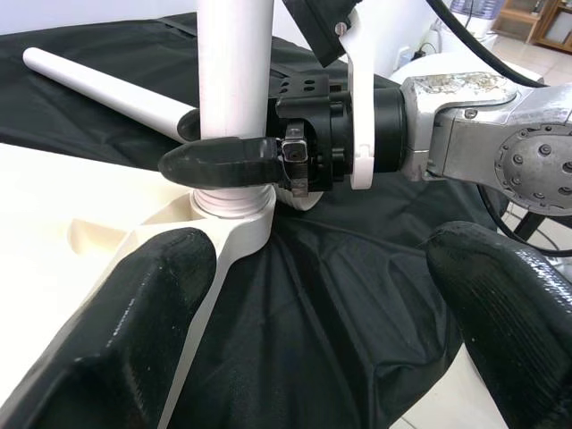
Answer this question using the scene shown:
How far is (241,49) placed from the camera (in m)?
0.15

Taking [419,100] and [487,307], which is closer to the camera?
[487,307]

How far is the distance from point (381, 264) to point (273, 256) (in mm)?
61

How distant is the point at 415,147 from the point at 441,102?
0.076ft

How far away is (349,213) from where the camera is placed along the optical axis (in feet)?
0.78

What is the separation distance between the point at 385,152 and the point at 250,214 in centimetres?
7.3

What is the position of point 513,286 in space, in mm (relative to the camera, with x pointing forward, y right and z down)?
(66, 41, 13)

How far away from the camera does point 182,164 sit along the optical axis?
164mm

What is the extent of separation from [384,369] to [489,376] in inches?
3.96

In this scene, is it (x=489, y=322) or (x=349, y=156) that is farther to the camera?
(x=349, y=156)

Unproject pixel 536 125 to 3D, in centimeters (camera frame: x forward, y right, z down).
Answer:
(15.3, 10.5, -3.8)

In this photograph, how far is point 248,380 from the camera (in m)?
0.15

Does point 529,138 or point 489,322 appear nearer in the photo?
point 489,322

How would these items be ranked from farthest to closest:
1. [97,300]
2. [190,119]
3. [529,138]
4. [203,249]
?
[190,119], [529,138], [203,249], [97,300]

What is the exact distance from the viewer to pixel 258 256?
0.20 m

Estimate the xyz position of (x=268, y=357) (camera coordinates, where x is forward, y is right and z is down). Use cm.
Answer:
(15.7, -0.9, 6.1)

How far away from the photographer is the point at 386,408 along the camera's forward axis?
0.522ft

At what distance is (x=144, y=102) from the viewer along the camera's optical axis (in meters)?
0.26

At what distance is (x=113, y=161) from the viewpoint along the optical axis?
0.778 feet

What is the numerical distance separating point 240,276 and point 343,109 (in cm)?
9.8

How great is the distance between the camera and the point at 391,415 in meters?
0.16

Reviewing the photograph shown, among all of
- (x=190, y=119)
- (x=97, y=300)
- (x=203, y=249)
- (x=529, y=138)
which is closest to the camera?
(x=97, y=300)
